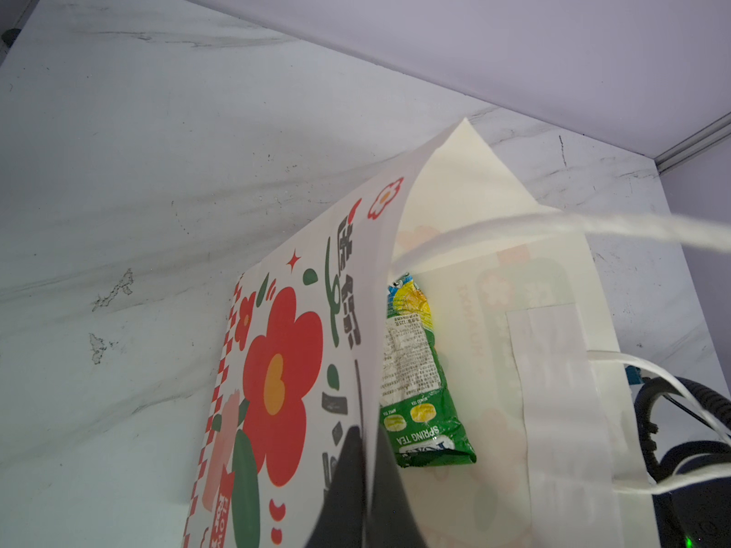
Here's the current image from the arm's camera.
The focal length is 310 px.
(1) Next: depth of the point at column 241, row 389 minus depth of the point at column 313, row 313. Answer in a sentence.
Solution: Measured from the camera, the point at column 241, row 389 sits behind the point at column 313, row 313 by 5.1 centimetres.
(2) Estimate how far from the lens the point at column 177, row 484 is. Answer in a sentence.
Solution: Relative to the camera, the point at column 177, row 484 sits at a depth of 28.4 centimetres.
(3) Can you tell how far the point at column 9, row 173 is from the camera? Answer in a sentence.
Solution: The point at column 9, row 173 has a depth from the camera of 31.9 centimetres.
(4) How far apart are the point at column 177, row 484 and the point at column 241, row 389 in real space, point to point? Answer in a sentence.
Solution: The point at column 241, row 389 lies at a distance from the point at column 177, row 484 of about 17.2 centimetres.
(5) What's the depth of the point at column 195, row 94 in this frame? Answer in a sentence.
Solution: Relative to the camera, the point at column 195, row 94 sits at a depth of 40.7 centimetres.
